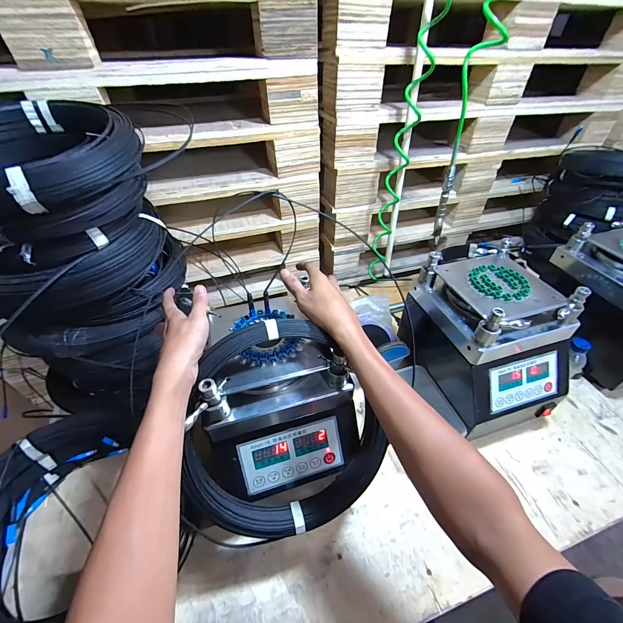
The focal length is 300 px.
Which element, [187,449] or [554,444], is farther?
[554,444]

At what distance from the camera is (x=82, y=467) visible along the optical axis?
59.6cm

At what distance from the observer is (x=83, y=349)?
21.59 inches

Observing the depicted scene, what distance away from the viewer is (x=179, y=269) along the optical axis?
649 mm

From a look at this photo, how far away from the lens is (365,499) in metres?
0.535

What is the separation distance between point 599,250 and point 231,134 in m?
0.883

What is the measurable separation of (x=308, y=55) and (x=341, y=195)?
0.324 meters

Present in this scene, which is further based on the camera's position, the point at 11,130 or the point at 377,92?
the point at 377,92

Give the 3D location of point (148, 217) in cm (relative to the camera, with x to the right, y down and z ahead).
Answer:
(-32.2, -18.6, 60.9)

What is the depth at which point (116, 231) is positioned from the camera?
535 mm

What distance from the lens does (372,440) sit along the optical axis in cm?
45.0

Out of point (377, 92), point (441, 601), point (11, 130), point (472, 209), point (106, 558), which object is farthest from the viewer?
point (472, 209)

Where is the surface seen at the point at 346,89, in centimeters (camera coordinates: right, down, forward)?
(8.4, -52.7, 72.9)

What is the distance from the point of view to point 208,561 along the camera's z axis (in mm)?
474

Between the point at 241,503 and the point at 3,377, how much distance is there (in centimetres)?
96.6

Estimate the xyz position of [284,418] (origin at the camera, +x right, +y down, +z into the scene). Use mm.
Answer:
(-40, 163, 453)

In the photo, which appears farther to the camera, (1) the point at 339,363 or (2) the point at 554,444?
(2) the point at 554,444

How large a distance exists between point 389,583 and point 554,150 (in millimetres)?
1279

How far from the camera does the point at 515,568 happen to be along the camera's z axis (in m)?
0.236

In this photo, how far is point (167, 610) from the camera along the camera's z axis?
24.3cm

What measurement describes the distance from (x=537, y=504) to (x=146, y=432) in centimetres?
65.8

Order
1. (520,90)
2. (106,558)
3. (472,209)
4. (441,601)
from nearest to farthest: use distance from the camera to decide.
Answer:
(106,558) < (441,601) < (520,90) < (472,209)

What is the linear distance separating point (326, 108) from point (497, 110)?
517 millimetres
